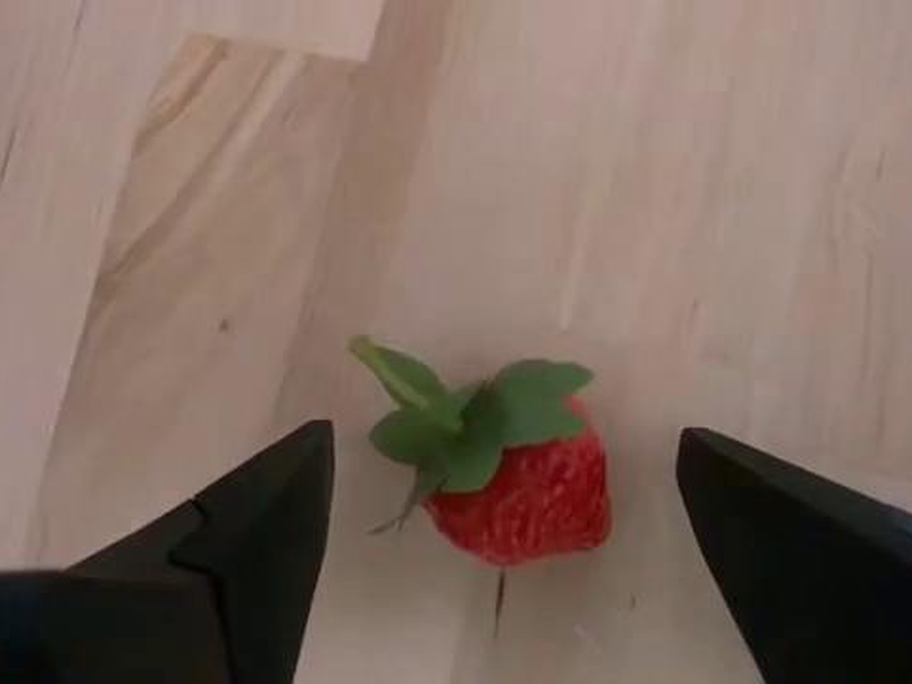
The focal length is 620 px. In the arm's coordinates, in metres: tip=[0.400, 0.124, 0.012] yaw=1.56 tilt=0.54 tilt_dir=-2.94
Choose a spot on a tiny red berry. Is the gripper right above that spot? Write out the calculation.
Tiny red berry: pixel (512, 487)
Where the gripper would land: (504, 450)
Gap right in the image ≈ 0.002 m
Gap up in the image ≈ -0.006 m
Image right, in the arm's axes = (cos(yaw), sin(yaw)) = (cos(1.56), sin(1.56)) = (0.011, 1.000)
Image up, in the arm's axes = (-sin(yaw), cos(yaw)) = (-1.000, 0.011)
Move = gap right × image right + gap up × image up = 0.002 × (0.011, 1.000) + (-0.006) × (-1.000, 0.011) = (0.006, 0.002) m
New position = tip + move = (0.400, 0.124) + (0.006, 0.002) = (0.406, 0.126) m
Length of the move = √(0.006² + 0.002²) = 0.006 m
Lined up (within 0.02 m)? 0.006 < 0.02, so yes
